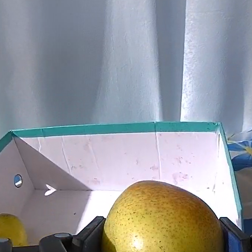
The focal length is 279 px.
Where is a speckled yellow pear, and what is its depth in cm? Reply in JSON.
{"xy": [160, 240], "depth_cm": 9.9}
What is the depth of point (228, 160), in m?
0.269
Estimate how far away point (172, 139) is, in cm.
33.6
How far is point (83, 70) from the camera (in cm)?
40.0
